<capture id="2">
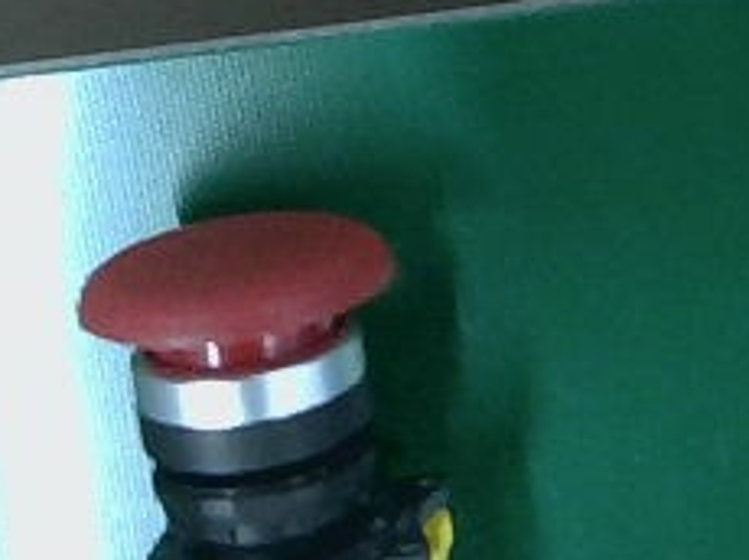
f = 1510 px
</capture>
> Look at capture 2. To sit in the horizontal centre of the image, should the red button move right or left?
Right.
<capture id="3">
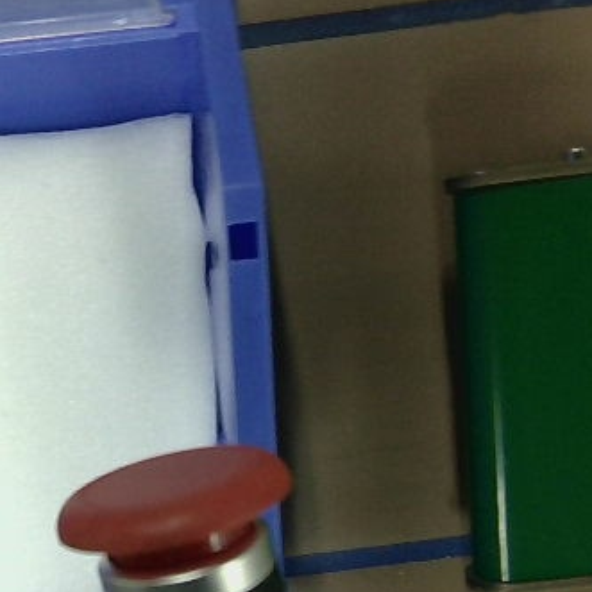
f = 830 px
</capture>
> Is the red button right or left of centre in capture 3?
Left.
